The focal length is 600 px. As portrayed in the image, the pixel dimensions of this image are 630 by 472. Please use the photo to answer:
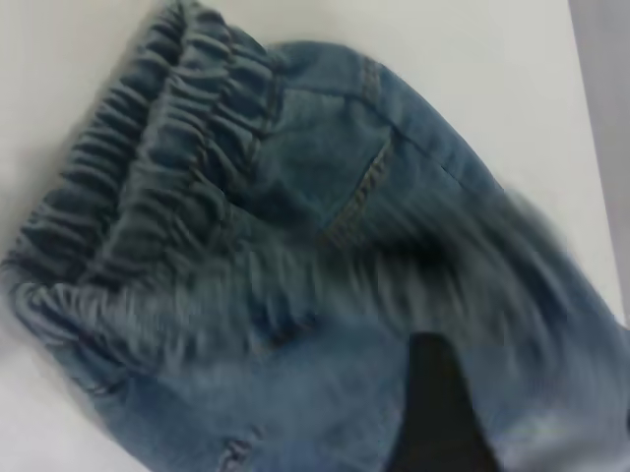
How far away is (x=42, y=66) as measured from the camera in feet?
0.583

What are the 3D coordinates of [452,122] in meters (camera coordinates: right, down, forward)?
(0.073, -0.068, 0.340)

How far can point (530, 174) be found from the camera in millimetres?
421

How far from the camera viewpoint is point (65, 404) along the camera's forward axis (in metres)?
0.199

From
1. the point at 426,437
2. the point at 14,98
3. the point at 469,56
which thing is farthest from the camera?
the point at 469,56

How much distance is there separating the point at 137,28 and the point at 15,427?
0.133m

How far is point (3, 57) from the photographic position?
0.170 metres

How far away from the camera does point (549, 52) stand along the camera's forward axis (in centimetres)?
41.0

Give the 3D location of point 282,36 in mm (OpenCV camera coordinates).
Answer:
(-16, -82, 241)

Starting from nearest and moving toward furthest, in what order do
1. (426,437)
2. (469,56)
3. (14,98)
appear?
(426,437) < (14,98) < (469,56)

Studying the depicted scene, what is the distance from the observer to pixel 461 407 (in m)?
0.097

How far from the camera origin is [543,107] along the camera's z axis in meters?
0.418

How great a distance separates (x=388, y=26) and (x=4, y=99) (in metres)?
0.177

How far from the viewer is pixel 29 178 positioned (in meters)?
0.180

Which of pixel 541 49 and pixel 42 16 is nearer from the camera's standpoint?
pixel 42 16

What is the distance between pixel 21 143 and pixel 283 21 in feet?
0.369

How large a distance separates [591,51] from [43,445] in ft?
1.497

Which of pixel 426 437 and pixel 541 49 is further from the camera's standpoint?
pixel 541 49

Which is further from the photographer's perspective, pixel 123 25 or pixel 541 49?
pixel 541 49

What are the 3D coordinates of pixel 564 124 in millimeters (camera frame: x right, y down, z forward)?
(178, -87, 446)

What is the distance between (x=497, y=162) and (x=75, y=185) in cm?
27.7

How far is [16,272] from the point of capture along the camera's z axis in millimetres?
176

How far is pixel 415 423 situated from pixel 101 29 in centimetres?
15.8
